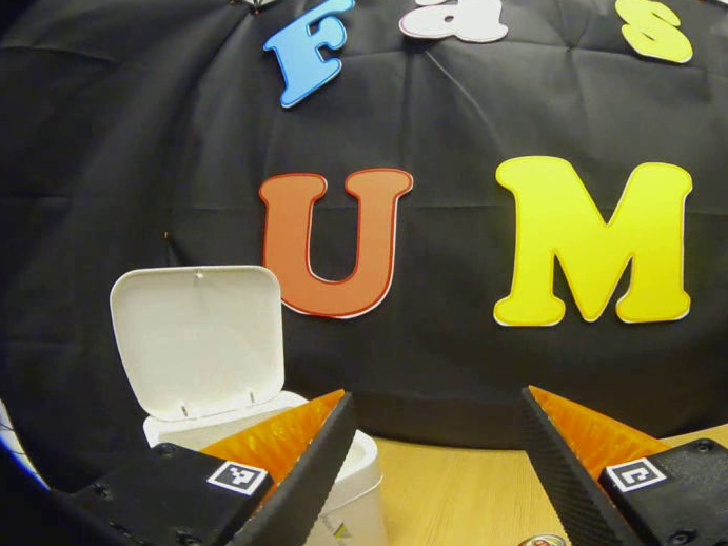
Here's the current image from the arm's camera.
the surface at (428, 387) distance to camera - 56.3 centimeters.
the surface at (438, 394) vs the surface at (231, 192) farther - The surface at (231, 192).
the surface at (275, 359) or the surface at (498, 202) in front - The surface at (275, 359).
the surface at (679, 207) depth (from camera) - 35.6 centimeters.
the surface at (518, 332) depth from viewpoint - 49.0 centimeters.
